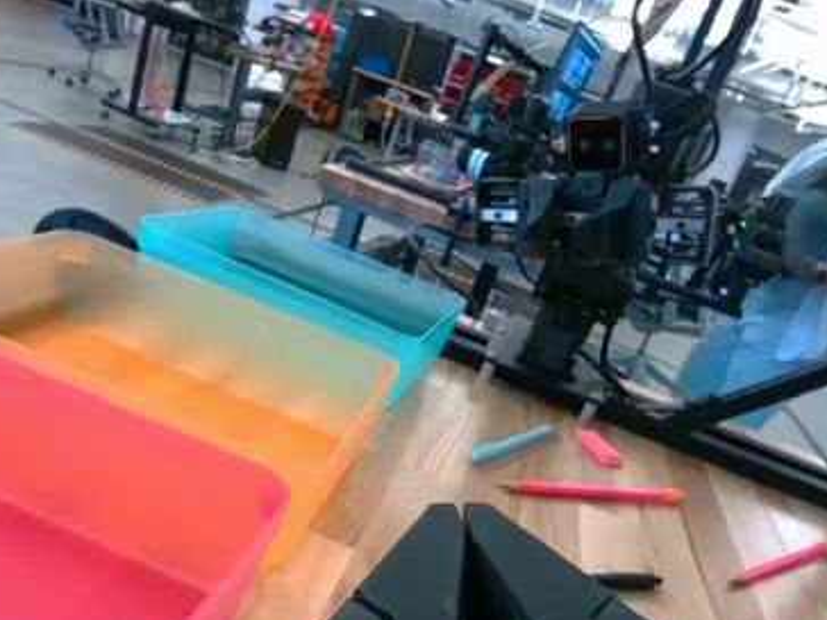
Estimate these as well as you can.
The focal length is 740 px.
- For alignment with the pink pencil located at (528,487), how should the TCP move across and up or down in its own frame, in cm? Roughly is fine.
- right: 8 cm, then down: 18 cm
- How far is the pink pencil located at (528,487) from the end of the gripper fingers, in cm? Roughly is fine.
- 44 cm
